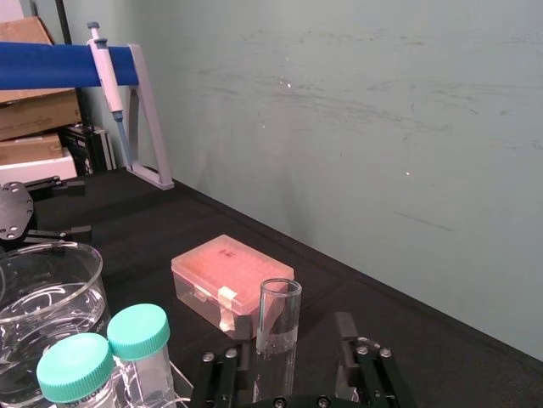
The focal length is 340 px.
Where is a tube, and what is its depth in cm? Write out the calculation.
Pixel: (278, 324)
Edge pixels: (256, 338), (296, 342)
Apparent size = √((296 - 256)² + (342 - 338)²) = 40 px
Actual size ≈ 1.7 cm
Distance from the camera = focal length × actual size / apparent size = 340 × 1.7 / 40 = 14.4 cm
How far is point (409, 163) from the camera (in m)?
0.651
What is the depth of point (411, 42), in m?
0.582
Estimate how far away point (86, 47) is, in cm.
57.0
